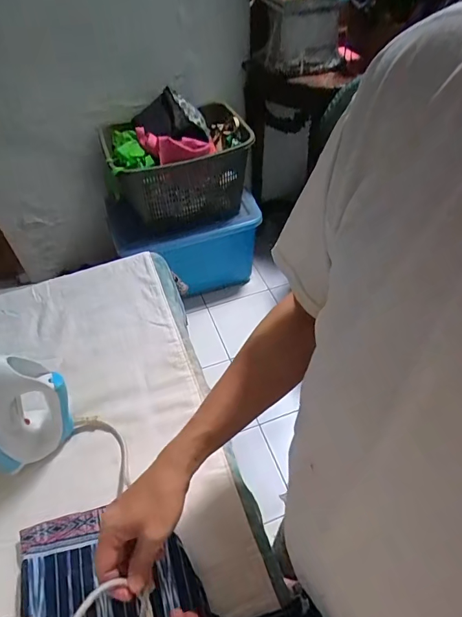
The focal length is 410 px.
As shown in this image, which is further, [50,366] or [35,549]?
[50,366]

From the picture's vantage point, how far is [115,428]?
637 millimetres

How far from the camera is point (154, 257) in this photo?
86.5 centimetres

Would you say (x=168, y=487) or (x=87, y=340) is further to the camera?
(x=87, y=340)

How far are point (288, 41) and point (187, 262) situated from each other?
2.714ft

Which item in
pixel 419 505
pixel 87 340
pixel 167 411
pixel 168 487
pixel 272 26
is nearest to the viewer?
pixel 419 505

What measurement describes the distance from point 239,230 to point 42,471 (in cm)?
120.4

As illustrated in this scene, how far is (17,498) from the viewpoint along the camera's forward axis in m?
0.578

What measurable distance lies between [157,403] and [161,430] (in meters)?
0.046

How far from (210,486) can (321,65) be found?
1422 millimetres

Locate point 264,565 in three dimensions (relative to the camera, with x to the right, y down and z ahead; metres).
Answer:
(0.041, 0.316, 0.509)

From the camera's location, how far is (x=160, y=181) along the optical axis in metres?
1.401

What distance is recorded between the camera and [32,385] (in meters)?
0.527

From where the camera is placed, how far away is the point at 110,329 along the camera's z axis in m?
0.762

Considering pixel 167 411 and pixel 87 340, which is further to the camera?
pixel 87 340

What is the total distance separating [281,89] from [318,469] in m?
1.420

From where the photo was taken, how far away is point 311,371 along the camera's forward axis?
0.342m

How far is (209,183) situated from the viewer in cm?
150.2

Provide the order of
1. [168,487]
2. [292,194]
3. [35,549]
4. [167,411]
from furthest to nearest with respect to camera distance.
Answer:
[292,194], [167,411], [35,549], [168,487]

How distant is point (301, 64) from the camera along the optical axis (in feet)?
4.612

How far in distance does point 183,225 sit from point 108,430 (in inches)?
43.64

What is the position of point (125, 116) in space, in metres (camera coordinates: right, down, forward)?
(-0.413, -0.749, 1.615)

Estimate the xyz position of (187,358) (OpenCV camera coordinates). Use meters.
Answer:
(-0.074, 0.085, 0.713)
